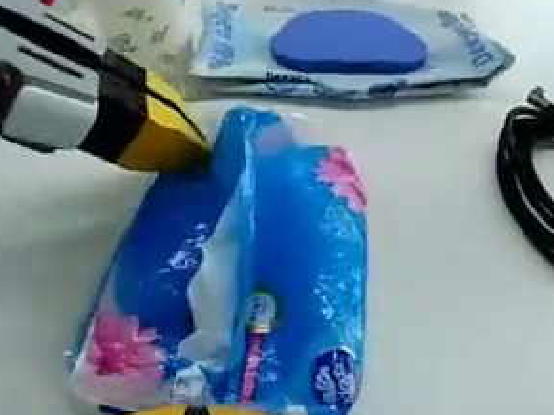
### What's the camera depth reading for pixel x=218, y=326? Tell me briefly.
I'd say 13.2 centimetres.

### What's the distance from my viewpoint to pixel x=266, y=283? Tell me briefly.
Estimated at 14.7 centimetres.

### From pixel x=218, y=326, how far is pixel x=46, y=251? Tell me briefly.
I get 11.5 centimetres.

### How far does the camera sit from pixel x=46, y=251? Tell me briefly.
18.6 centimetres from the camera.

